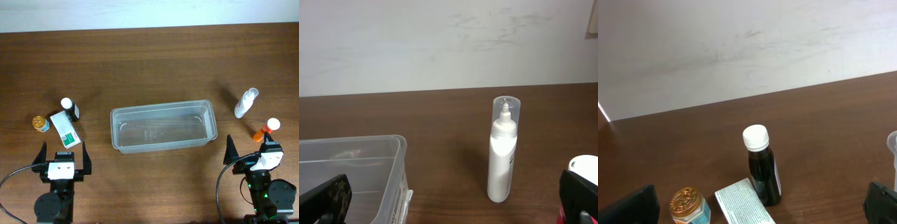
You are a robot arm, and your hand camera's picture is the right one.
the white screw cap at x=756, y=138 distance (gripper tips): 6.1 inches
